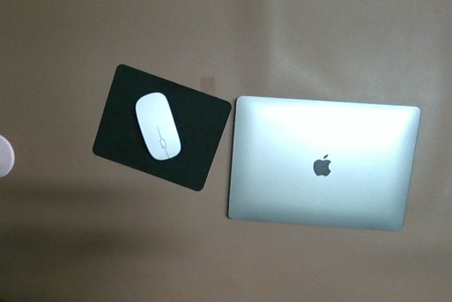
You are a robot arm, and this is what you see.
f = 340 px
Question: How wide does the silver-grey laptop measure?
A: 6 cm
B: 11 cm
C: 21 cm
Answer: C

Question: The silver-grey laptop — depth?
A: 207 cm
B: 88 cm
C: 135 cm
D: 58 cm
Answer: D

Question: What is the length of the silver-grey laptop at its widest or tallest, whichever is longer?
A: 30 cm
B: 53 cm
Answer: A

